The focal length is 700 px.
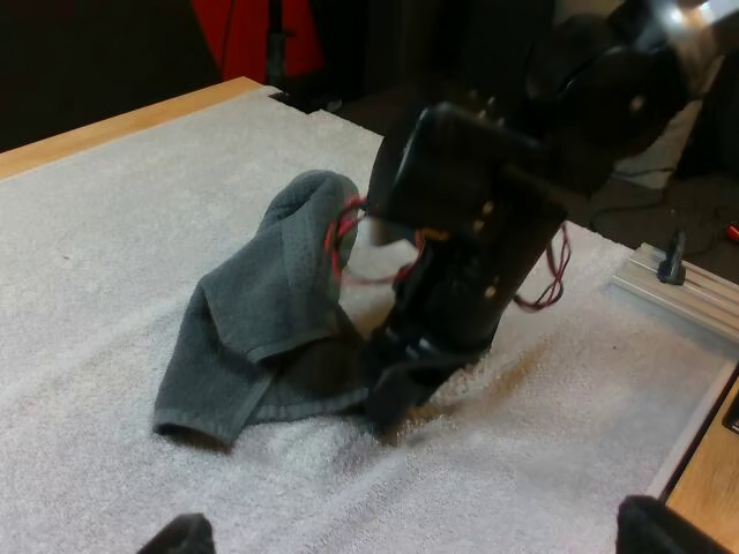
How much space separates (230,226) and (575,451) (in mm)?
338

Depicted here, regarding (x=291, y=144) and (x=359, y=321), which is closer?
(x=359, y=321)

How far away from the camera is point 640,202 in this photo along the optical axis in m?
1.076

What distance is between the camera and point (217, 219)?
2.028 ft

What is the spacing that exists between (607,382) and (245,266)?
276mm

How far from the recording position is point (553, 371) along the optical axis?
0.522m

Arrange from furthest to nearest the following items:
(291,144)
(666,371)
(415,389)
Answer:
(291,144) → (666,371) → (415,389)

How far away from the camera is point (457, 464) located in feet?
1.473

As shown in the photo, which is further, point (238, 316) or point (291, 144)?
point (291, 144)

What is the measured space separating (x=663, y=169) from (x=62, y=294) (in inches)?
36.35

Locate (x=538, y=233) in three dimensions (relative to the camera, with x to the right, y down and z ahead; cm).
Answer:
(7.6, -2.7, 34.9)

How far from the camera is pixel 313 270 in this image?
0.465 m

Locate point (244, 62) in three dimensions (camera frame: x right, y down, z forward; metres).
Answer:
(-0.210, -0.339, 1.060)

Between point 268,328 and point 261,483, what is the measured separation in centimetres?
10.1

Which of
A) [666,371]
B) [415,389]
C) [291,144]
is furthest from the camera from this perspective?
[291,144]

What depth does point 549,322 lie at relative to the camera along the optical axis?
565 mm

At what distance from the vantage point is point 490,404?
49.1 cm

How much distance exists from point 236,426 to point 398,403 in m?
0.104

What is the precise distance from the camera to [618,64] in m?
0.309

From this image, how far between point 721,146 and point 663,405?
2.626 ft

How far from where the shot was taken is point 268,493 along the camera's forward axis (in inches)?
16.46

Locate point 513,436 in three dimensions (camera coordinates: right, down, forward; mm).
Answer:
(86, 99, 471)
